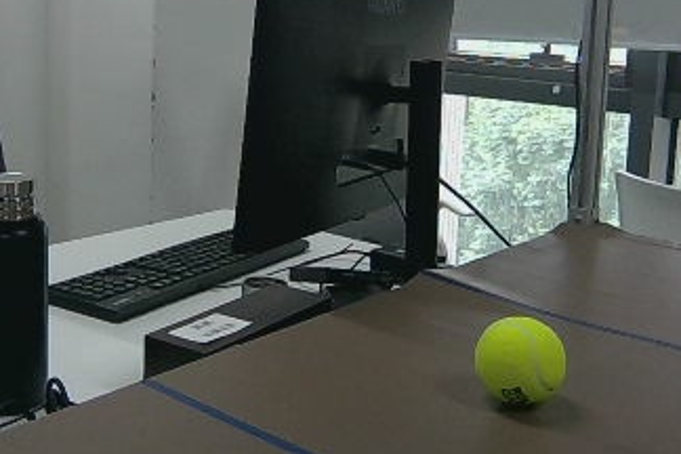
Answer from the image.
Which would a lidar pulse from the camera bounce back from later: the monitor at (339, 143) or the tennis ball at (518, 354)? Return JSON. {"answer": "the monitor"}
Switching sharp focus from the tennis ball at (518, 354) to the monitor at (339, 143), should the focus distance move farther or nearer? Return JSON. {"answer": "farther"}
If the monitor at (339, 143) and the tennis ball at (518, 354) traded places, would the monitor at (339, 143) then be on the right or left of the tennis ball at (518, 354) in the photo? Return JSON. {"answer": "right"}
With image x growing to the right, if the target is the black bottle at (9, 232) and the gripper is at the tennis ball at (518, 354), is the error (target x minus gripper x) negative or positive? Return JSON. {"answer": "negative"}
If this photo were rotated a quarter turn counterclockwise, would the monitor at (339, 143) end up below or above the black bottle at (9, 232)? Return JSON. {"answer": "above"}
